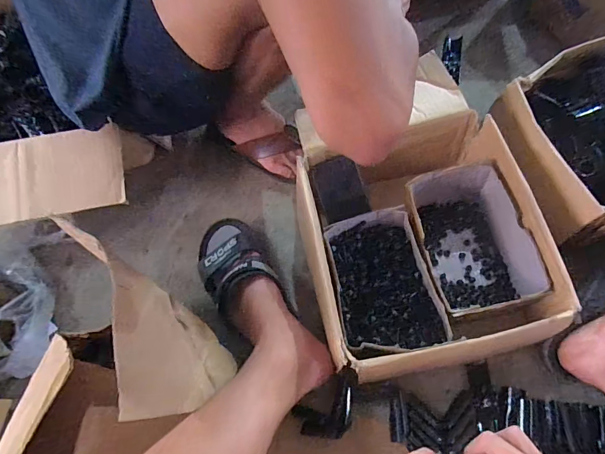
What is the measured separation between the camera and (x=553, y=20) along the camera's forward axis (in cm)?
77.5

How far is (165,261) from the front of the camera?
69.4 cm

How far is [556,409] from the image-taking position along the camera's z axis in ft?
1.444

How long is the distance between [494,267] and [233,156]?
1.672ft

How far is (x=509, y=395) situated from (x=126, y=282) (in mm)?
491

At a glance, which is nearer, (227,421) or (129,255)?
(227,421)

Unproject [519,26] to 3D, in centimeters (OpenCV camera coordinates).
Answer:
(48.9, -45.2, 83.4)

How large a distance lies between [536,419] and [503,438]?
0.495ft

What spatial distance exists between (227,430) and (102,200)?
1.323 ft

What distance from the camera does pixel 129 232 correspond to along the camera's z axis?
0.701 m

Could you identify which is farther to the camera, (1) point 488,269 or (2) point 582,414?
(1) point 488,269

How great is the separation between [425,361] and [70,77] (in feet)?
1.906

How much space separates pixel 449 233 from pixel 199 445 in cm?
45.0

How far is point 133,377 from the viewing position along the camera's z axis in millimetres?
378

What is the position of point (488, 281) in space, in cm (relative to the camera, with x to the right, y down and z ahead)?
(29.1, 8.4, 58.1)

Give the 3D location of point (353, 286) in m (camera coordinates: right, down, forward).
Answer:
(0.073, 0.083, 0.544)

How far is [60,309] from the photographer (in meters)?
0.662

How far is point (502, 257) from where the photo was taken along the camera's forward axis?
58.2 centimetres

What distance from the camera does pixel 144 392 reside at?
0.383 metres

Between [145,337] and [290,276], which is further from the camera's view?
[290,276]

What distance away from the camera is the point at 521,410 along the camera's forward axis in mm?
479

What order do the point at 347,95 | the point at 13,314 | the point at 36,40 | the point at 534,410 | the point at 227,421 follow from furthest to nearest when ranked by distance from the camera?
the point at 13,314 > the point at 36,40 > the point at 534,410 > the point at 227,421 > the point at 347,95

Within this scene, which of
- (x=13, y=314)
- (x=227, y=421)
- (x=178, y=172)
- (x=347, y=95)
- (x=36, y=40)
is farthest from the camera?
(x=178, y=172)
